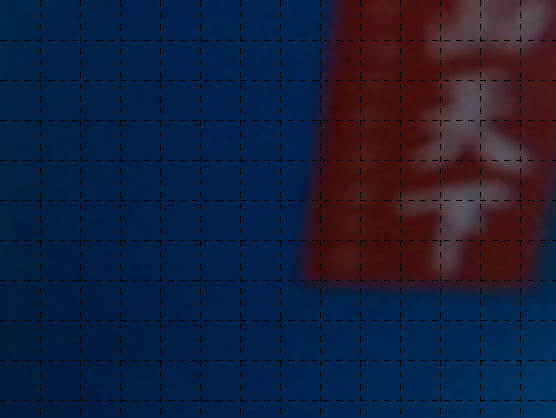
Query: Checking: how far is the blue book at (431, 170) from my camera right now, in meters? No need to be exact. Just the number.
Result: 0.05
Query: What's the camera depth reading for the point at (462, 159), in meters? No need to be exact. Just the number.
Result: 0.05
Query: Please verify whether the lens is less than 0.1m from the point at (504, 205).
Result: Yes
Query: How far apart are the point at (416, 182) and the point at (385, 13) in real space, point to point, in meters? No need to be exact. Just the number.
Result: 0.01
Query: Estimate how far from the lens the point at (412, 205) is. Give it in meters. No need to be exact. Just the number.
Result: 0.05
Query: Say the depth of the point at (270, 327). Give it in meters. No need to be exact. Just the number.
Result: 0.05
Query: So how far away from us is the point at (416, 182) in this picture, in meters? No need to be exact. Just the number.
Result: 0.05
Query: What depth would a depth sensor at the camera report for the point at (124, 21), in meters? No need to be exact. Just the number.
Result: 0.04
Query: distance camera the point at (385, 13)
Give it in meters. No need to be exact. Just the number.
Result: 0.05
